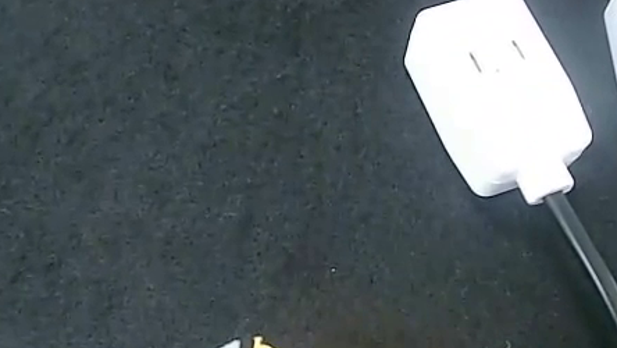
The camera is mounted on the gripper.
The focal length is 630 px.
Looking through the camera, the white plug near (495,89) is about 6.2 inches away.
The longest measurement of the white plug near (495,89) is around 2.1 inches.
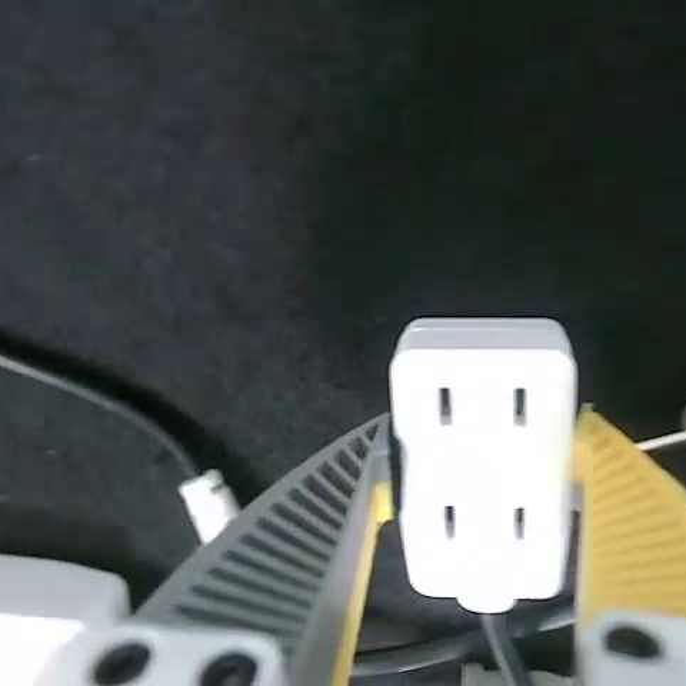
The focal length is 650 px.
Looking through the camera, the plug near (482,389) is about 4.1 inches away.
The longest measurement of the plug near (482,389) is around 2.1 inches.
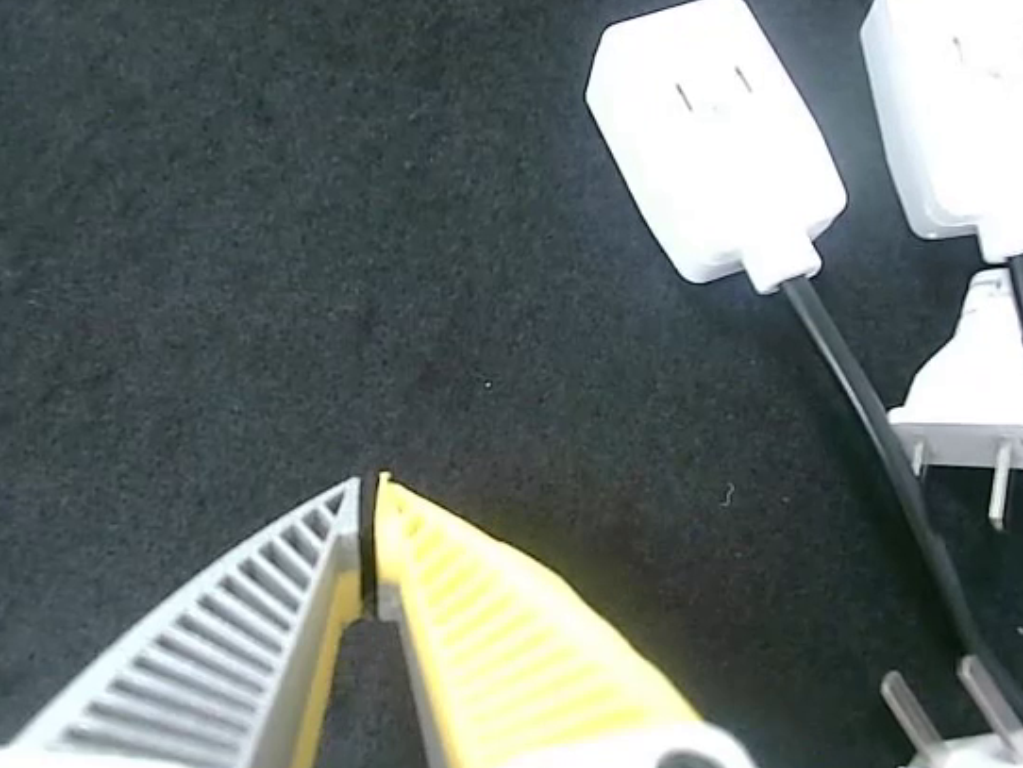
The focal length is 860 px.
Looking through the camera, the white plug near (710,133) is about 6.1 inches away.
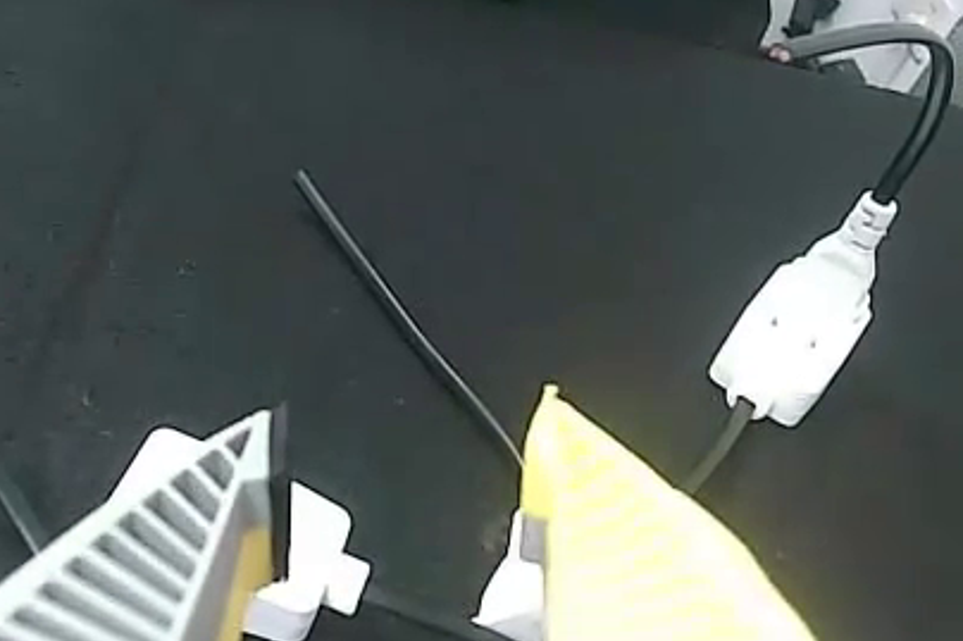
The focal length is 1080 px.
Looking through the camera, the small white connector near (799,330) is about 11.9 inches away.
